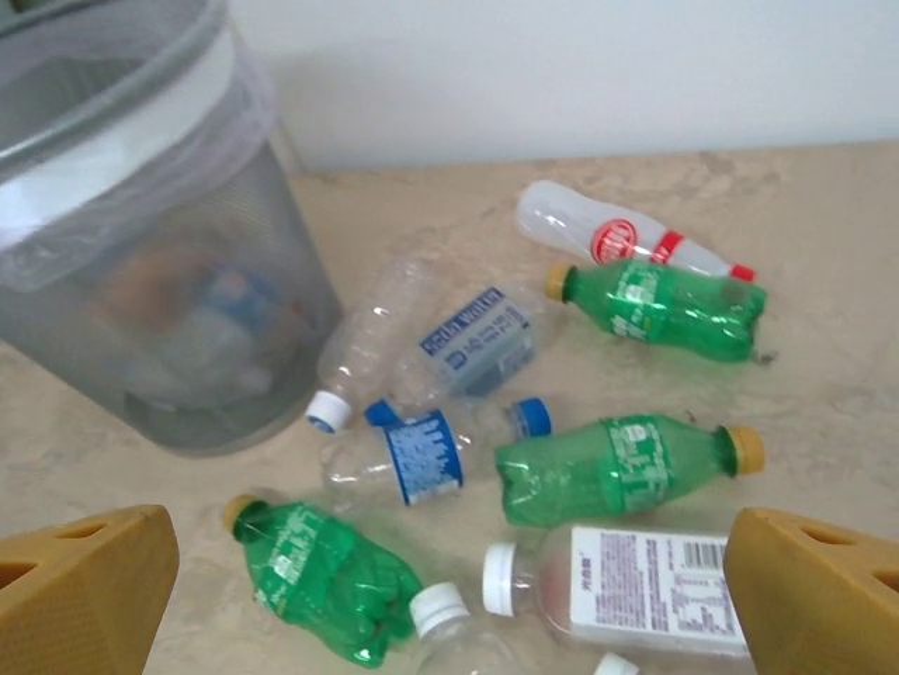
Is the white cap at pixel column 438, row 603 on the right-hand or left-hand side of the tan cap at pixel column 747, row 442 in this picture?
left
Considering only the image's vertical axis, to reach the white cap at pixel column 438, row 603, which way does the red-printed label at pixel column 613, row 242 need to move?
down
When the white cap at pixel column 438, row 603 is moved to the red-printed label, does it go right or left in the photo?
right
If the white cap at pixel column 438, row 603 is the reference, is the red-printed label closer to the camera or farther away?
farther
